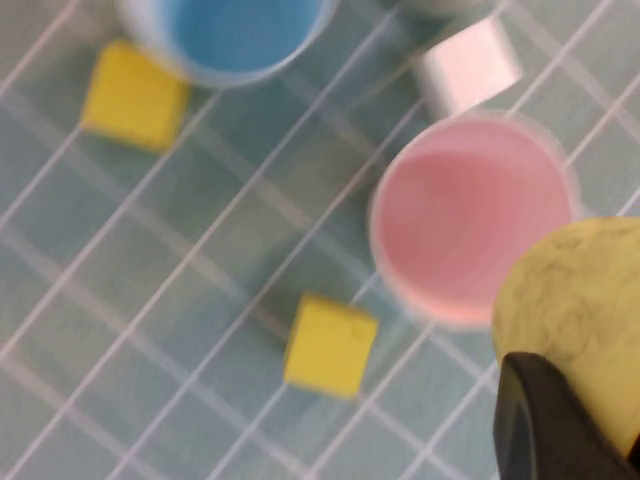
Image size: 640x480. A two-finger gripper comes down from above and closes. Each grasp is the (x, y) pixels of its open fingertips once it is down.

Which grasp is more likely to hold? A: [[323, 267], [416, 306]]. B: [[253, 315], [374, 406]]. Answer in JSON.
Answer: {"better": "B", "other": "slips"}

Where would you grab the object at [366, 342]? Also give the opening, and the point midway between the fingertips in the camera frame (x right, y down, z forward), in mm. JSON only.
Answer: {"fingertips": [[276, 338], [367, 364]], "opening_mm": 48, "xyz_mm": [0, 54, 310]}

